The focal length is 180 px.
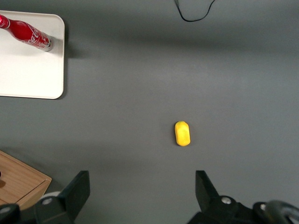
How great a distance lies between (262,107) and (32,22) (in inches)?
31.89

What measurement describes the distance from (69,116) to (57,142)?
99 millimetres

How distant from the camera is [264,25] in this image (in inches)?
23.03

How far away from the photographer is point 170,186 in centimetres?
62.9

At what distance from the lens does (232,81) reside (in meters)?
0.60

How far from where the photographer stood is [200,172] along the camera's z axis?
0.13m

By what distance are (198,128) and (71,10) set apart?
56.5cm

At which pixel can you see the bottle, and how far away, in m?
(28, 34), 0.468 m

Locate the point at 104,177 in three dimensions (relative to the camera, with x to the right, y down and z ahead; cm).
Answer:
(-16.6, 22.5, 62.1)

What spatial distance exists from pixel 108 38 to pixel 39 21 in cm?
22.6

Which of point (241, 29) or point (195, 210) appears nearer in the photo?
point (241, 29)

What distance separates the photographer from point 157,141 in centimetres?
61.3

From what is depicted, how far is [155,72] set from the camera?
592 millimetres

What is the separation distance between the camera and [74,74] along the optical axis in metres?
0.59

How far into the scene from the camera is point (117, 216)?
0.64 metres

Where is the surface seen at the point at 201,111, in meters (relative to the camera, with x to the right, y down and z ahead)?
(0.169, -0.003, 0.606)

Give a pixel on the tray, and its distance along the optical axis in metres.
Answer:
(32, 75), 0.585 metres

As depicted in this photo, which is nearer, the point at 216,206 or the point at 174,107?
the point at 216,206

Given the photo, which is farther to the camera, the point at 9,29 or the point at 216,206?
the point at 9,29
